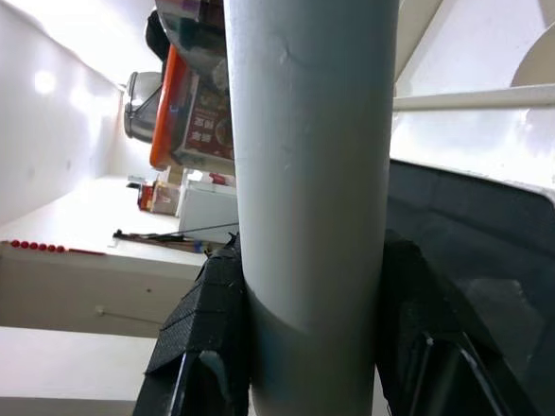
the spot at pixel 355,231 camera depth - 6.7 cm
line length the spot at pixel 355,231 to the spot at pixel 182,61 - 112.9 cm
depth reading for the spot at pixel 182,61 - 107.8 cm
the spot at pixel 365,4-the spot at pixel 461,31 closer to camera - The spot at pixel 365,4
the spot at pixel 350,310 camera range - 7.1 cm
camera-to-spot at pixel 492,164 distance - 25.2 cm
depth to the spot at pixel 276,387 - 7.7 cm
